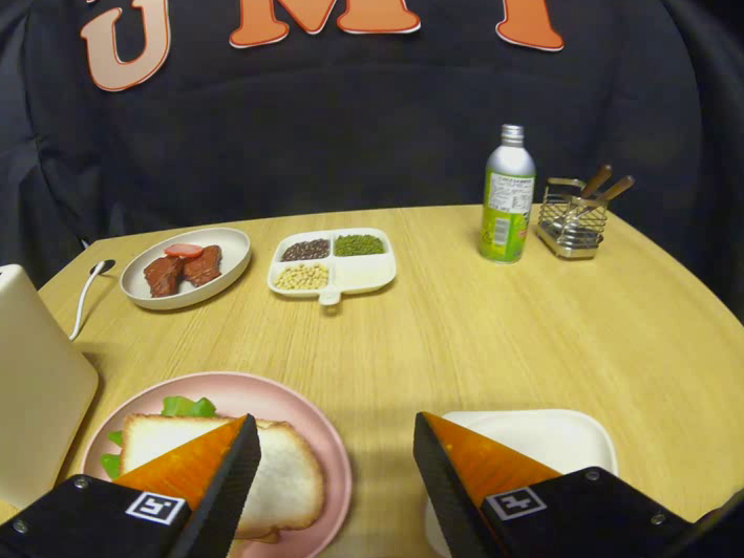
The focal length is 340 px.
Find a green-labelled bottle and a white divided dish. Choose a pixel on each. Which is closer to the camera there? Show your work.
Green-labelled bottle: pixel (508, 194), depth ≈ 37.1 cm
White divided dish: pixel (333, 262), depth ≈ 45.7 cm
Compare the depths: 37.1 < 45.7
Closer to the camera: green-labelled bottle
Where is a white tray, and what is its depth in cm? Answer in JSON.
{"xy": [558, 435], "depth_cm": 19.0}
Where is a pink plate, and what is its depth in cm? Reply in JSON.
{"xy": [328, 446], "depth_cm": 21.2}
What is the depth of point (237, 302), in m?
0.417
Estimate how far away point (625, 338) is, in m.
0.278
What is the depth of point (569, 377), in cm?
25.6
